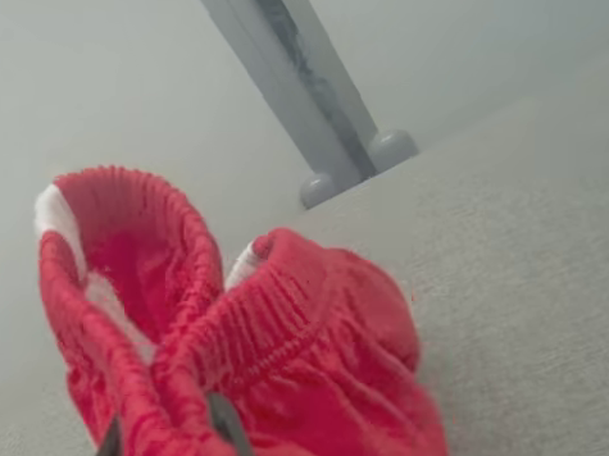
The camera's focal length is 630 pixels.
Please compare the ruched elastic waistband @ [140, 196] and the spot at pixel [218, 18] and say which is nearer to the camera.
the ruched elastic waistband @ [140, 196]

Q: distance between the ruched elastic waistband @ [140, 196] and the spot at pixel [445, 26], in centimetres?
49.0 centimetres

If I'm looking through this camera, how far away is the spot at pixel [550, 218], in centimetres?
25.7 centimetres

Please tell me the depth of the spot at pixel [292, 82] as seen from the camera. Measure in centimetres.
60.4 centimetres

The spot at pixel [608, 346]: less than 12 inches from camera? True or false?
true

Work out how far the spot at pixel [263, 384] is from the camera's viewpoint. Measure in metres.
0.125 metres

